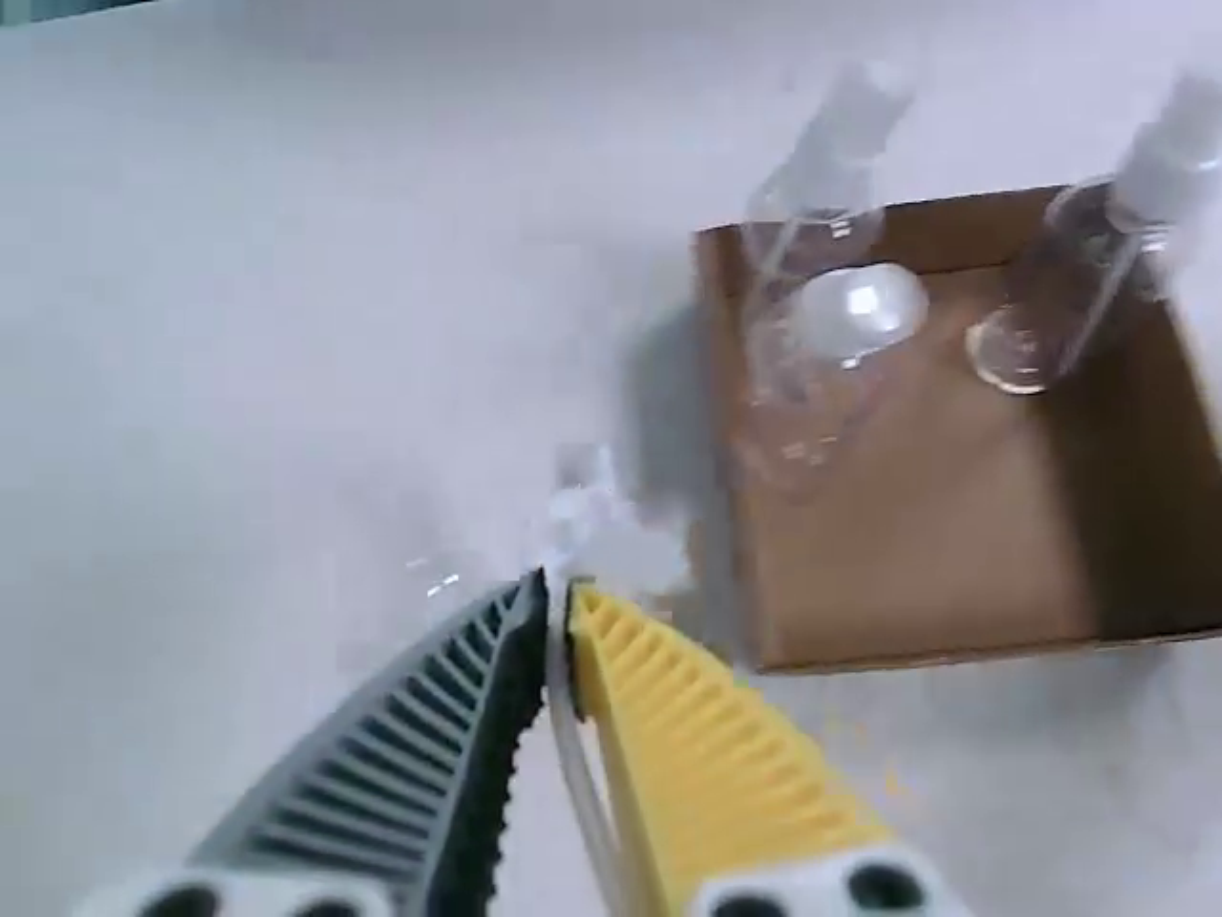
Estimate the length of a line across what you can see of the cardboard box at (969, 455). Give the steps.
True size ≈ 15.4 cm
Opposite edges: (940, 202), (992, 653)
Size in the image = √((992 - 940)² + (653 - 202)²) = 454 px
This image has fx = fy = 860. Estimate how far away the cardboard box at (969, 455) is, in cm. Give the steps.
Depth = focal length × true size / size in the image = 860 × 15.4 / 454 = 29.2 cm
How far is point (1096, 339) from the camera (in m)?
0.28
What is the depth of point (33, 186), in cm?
34.9
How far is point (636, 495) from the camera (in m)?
0.32
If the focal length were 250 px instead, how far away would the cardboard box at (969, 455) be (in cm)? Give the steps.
Depth = focal length × true size / size in the image = 250 × 15.4 / 454 = 8.5 cm
